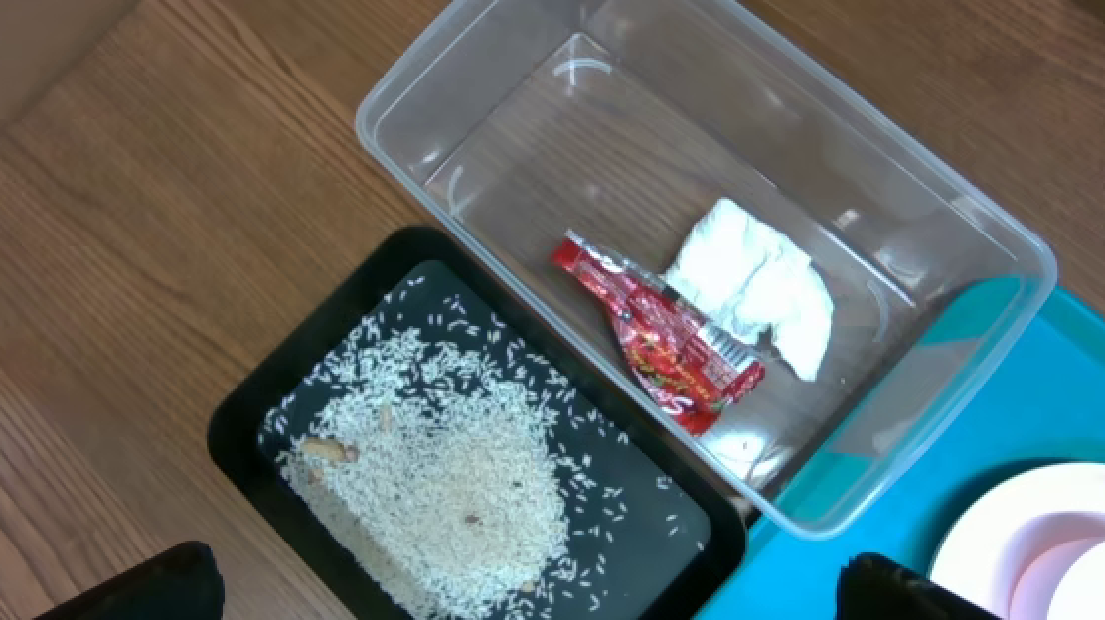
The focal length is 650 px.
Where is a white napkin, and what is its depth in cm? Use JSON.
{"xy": [740, 273], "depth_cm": 37.2}
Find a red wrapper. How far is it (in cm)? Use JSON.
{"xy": [696, 368], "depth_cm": 36.3}
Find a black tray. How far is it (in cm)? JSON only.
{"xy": [418, 259], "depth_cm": 41.9}
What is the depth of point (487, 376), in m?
0.41
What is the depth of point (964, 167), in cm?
41.5
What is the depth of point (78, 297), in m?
0.44
